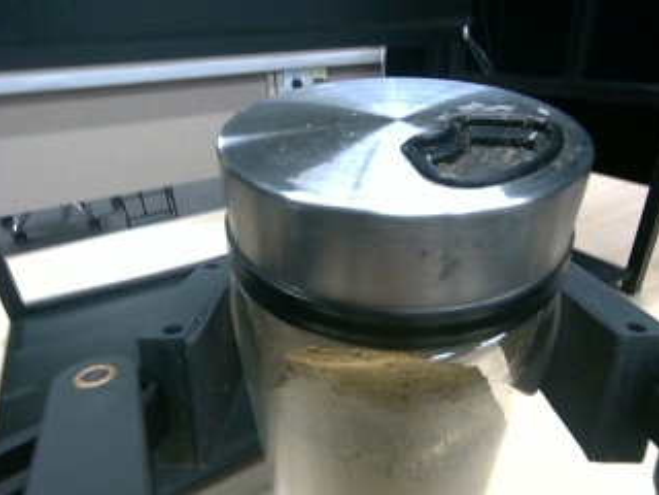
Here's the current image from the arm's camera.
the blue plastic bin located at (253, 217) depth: Not visible.
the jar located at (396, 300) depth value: 51 millimeters.
